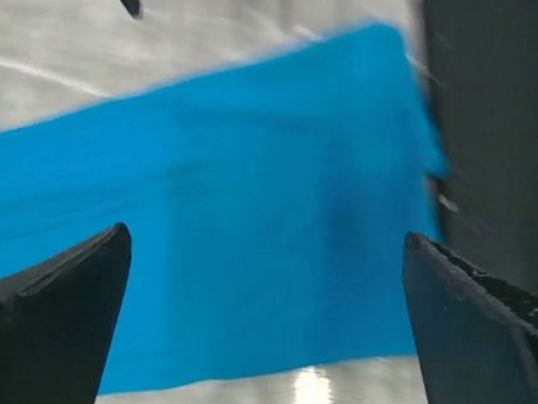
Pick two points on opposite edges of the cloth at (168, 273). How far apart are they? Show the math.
True size: about 20.4 cm
Edges: (120, 99), (198, 380)
Size in the image = sqrt((198 - 120)^2 + (380 - 99)^2) = 292 px
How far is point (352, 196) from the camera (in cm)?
30.5
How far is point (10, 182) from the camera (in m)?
0.376
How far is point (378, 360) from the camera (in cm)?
28.0
